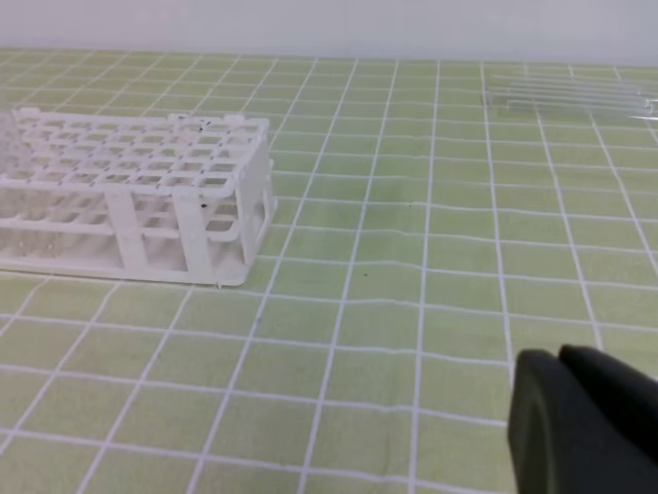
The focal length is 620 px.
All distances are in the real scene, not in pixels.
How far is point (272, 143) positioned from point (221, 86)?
0.529 feet

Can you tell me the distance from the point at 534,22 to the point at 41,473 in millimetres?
664

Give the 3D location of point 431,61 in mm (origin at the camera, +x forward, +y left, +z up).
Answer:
(729, -132, 236)

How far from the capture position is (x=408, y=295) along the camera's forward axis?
1.229ft

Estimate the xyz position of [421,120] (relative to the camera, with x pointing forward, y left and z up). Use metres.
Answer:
(0.590, -0.097, 0.135)

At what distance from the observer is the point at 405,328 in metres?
0.350

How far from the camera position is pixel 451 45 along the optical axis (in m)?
0.731

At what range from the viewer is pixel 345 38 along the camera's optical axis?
0.746 meters

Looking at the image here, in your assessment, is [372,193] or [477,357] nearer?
[477,357]

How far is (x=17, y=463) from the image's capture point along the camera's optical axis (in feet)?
0.930

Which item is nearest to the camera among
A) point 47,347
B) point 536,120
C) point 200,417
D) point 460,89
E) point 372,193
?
point 200,417

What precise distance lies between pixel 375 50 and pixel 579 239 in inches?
16.46

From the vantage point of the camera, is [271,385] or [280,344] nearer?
[271,385]

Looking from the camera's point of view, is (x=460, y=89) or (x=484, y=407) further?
(x=460, y=89)

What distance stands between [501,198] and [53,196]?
0.309 metres

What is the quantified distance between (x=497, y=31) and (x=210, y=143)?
446 millimetres

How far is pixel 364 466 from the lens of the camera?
0.906 ft

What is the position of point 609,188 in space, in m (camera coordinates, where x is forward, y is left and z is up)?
(0.474, -0.219, 0.057)

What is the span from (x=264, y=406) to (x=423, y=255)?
0.519 ft

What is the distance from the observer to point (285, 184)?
494 mm

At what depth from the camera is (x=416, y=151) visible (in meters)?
0.535

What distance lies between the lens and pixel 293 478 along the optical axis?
27.3 centimetres

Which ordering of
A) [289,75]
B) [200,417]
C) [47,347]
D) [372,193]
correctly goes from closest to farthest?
1. [200,417]
2. [47,347]
3. [372,193]
4. [289,75]
